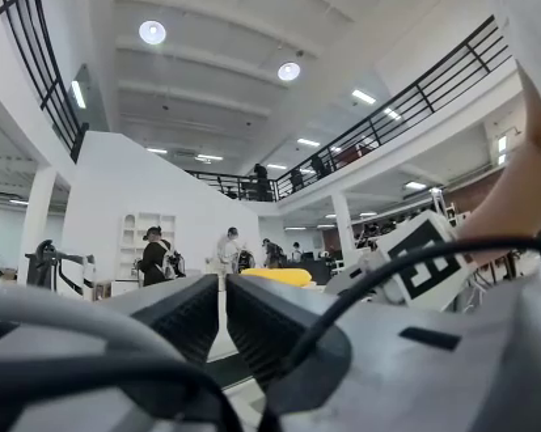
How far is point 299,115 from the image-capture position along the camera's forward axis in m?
5.911

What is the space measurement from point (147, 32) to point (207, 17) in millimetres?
1639

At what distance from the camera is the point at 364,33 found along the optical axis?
3.532 metres

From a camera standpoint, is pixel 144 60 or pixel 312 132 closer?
pixel 144 60

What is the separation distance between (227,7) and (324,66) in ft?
10.205

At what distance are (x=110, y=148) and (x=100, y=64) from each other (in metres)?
2.246

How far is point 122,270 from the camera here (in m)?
2.786

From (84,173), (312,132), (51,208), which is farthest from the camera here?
(312,132)

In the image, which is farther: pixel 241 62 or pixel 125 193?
pixel 241 62

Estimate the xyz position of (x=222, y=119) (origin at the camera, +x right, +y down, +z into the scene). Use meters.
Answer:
(-1.658, -3.482, 6.397)

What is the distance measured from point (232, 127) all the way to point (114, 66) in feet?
15.193

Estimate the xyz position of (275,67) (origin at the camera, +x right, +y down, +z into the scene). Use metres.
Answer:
(0.366, -4.285, 4.824)

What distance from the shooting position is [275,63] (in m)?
4.672

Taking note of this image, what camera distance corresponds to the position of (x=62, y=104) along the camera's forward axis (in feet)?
5.744

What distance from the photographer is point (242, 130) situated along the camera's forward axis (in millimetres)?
7188

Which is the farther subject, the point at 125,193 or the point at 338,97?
the point at 338,97

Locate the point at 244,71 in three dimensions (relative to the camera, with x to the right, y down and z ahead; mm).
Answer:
(-567, -4112, 4661)

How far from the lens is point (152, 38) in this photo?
2326 mm

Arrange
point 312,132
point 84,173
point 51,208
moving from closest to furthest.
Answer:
point 84,173 < point 51,208 < point 312,132

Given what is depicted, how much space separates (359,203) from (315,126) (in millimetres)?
3208

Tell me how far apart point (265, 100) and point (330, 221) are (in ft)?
18.503

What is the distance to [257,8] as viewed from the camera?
9.833ft

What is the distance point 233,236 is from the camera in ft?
13.380
